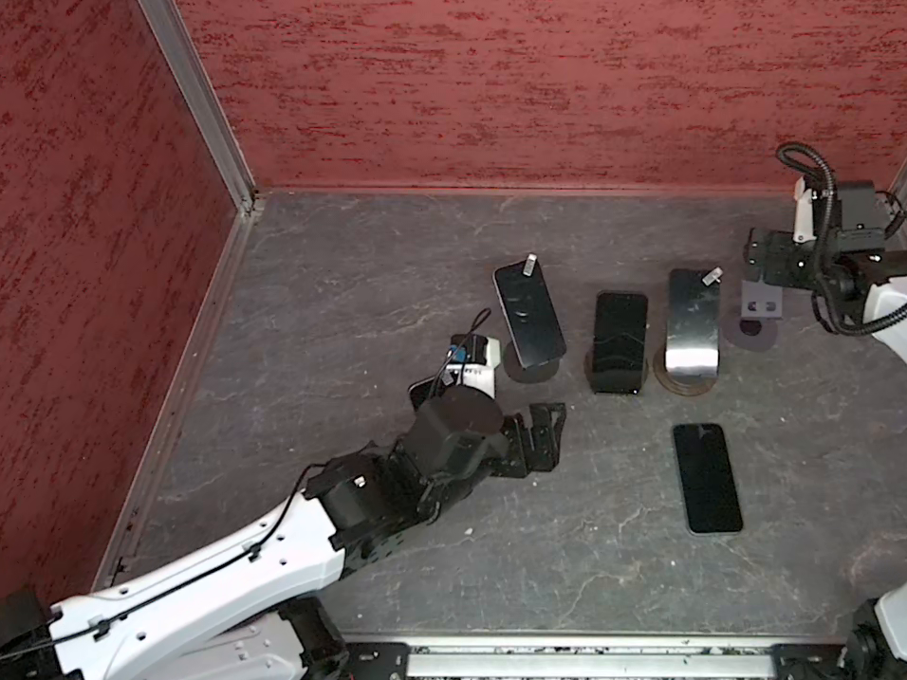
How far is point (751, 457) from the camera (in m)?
0.93
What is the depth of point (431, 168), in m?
1.23
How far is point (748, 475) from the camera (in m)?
0.91
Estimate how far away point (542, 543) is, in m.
0.85
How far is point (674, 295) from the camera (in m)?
0.95
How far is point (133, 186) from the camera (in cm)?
94.1
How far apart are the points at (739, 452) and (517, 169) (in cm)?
60.4
